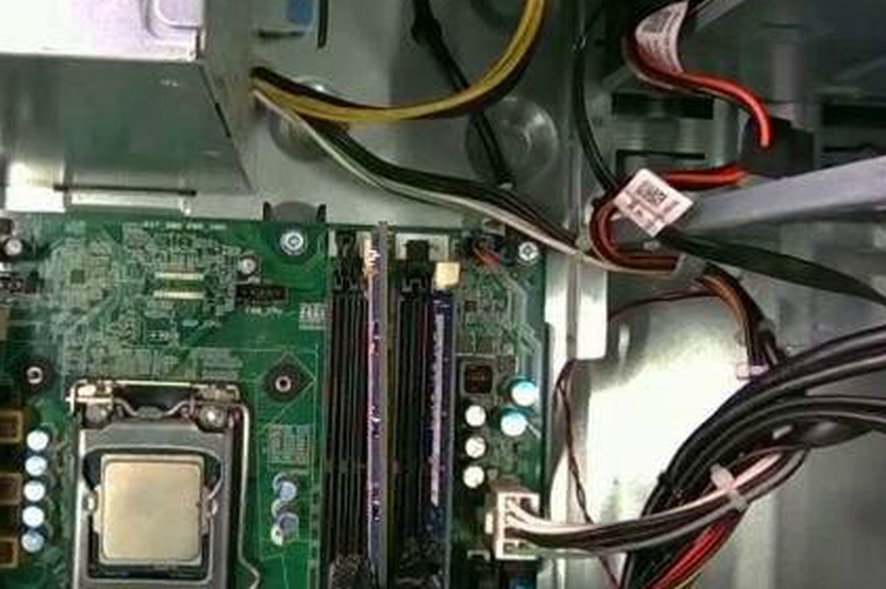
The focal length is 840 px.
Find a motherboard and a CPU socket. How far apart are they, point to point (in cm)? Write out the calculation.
Motherboard: at (83, 449), depth ≈ 24.6 cm
CPU socket: at (160, 444), depth ≈ 24.7 cm
Gap in the image plane ≈ 2.3 cm
Depth gap = 24.7 - 24.6 = 0.1 cm
Total distance = √(gap in the image plane² + depth gap²) = √(2.3² + 0.1²) = 2.3 cm
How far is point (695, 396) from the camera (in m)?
0.277
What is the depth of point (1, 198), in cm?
25.9
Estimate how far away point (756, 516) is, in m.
0.280
